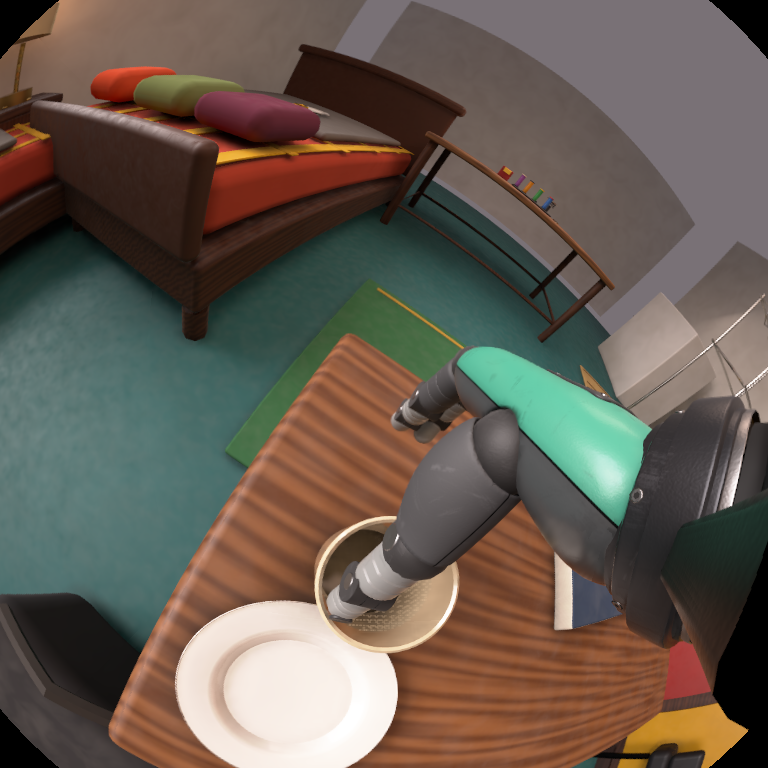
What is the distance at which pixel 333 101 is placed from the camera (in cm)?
182.1

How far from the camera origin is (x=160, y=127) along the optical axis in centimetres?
36.6

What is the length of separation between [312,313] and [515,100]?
227.97 inches

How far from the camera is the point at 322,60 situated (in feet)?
5.015

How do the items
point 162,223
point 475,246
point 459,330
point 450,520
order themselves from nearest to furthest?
point 450,520, point 162,223, point 459,330, point 475,246

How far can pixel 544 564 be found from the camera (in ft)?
1.112

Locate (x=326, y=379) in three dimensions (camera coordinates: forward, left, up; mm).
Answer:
(345, 66, 5)

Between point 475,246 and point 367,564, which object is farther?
point 475,246

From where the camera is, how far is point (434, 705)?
17.5 cm

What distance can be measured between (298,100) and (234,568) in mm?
2799

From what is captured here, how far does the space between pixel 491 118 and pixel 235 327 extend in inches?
230.38

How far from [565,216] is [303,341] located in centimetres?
590.3

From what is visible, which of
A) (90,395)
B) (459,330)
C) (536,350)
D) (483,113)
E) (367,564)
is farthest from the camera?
(483,113)

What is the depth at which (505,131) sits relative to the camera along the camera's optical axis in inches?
149.37

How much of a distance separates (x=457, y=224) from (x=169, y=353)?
3267 millimetres

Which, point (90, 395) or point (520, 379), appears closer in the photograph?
point (520, 379)

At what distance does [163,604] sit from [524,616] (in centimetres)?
72.4

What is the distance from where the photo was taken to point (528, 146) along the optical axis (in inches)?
151.08

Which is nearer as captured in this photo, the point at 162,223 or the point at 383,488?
the point at 383,488

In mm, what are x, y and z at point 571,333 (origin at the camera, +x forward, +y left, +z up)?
(3002, -2160, 582)

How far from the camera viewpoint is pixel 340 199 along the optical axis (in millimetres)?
1237

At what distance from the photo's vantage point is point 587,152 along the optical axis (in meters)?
3.446

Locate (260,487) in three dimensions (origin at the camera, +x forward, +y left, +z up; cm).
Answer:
(24.3, 10.9, -9.2)
